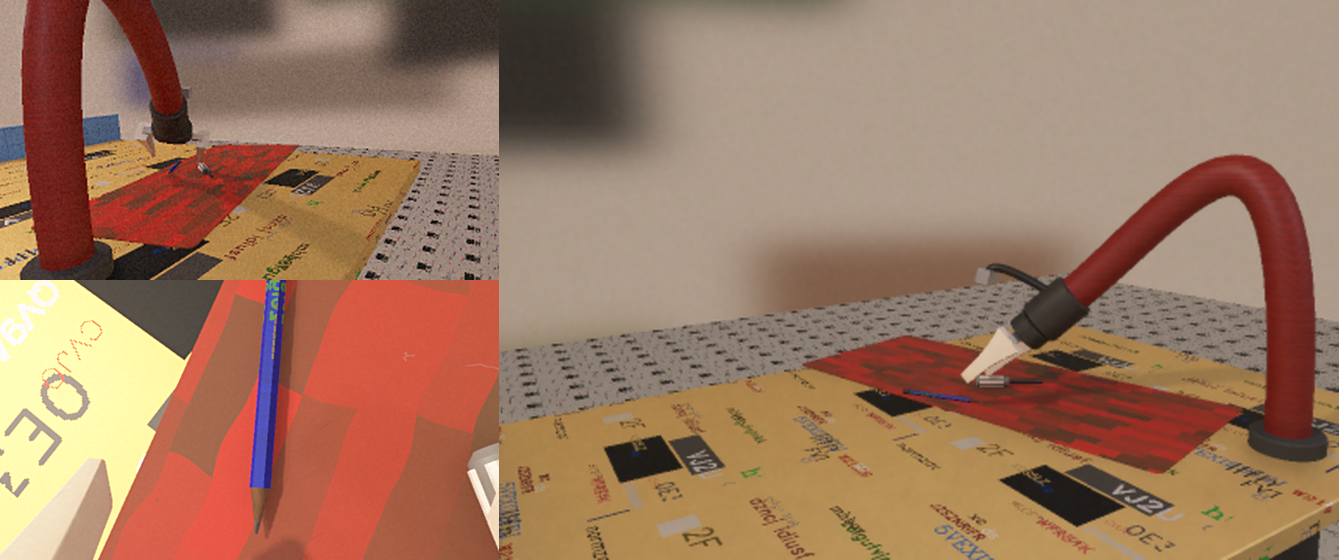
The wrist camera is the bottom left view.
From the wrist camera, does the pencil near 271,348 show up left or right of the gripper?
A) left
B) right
A
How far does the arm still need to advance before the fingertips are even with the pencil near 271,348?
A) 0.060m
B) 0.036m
A
